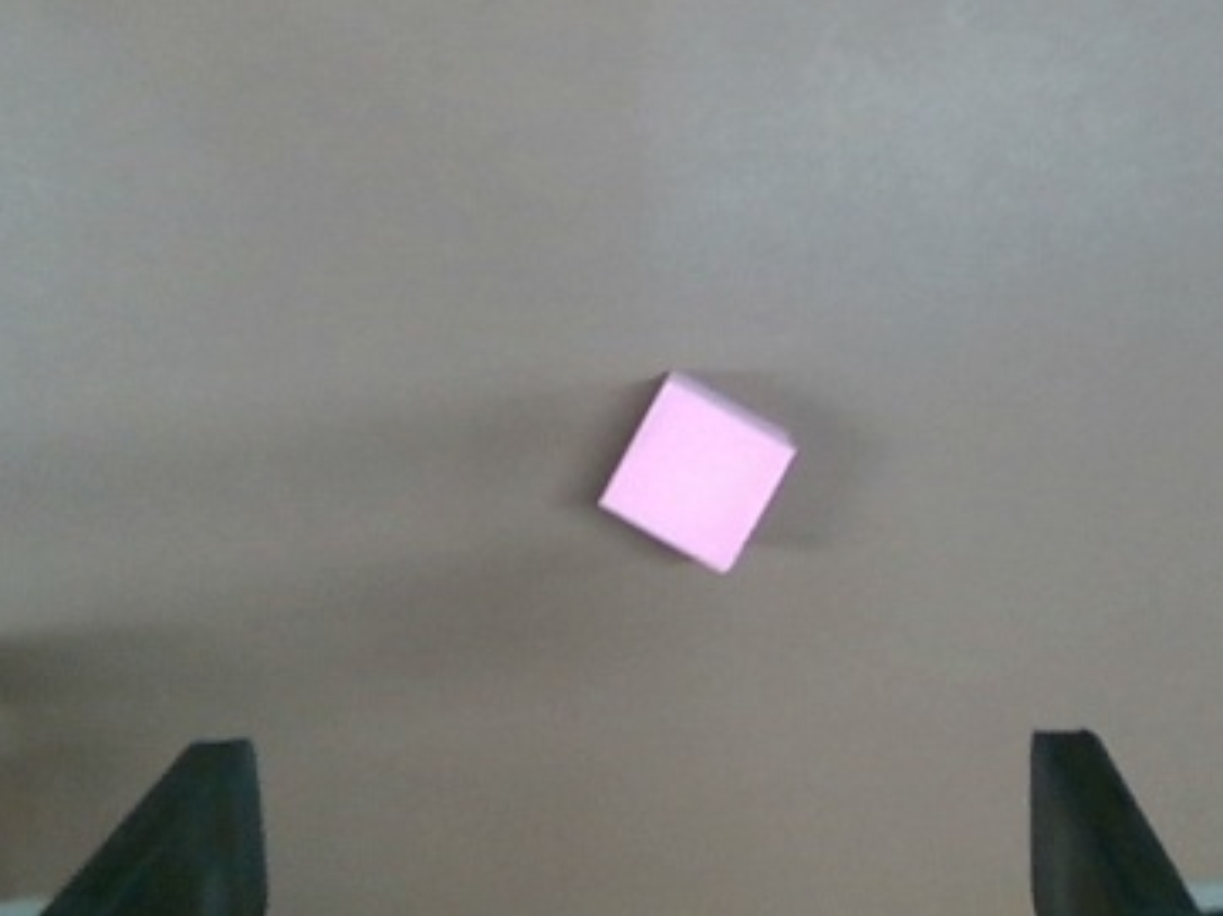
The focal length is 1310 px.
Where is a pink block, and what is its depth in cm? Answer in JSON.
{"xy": [697, 468], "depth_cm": 55.3}
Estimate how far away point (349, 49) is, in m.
0.606
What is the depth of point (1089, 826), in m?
0.125
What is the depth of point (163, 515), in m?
0.610
